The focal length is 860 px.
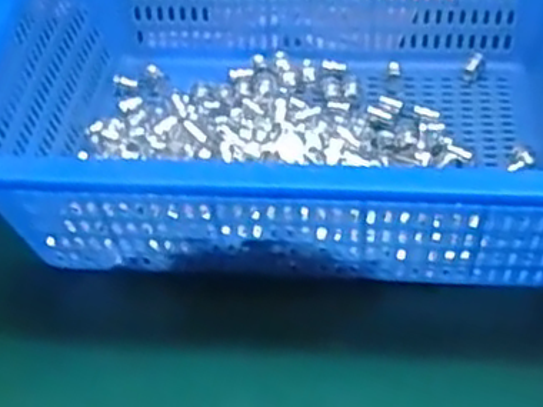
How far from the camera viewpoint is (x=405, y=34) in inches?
22.86

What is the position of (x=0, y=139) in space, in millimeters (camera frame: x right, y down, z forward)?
(-139, -33, 450)

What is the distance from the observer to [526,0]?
55.0cm

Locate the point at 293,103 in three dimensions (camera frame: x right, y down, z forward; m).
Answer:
(0.015, -0.062, 0.545)

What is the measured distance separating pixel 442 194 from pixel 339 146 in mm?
140

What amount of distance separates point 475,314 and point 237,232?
0.152 metres

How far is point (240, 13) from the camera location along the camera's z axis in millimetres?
590

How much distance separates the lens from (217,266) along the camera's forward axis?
1.468ft

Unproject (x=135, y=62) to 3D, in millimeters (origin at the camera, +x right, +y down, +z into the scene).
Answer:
(-94, -97, 603)

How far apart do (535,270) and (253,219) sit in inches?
5.61

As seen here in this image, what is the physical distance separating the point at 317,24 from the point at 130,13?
0.414 feet

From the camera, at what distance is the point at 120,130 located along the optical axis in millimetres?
521

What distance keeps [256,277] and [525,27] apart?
248mm

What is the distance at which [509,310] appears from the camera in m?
0.464

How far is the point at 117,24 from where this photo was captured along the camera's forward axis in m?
0.589

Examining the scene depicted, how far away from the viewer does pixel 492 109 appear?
0.549m

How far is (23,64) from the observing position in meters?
0.489

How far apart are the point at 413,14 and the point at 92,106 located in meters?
0.219
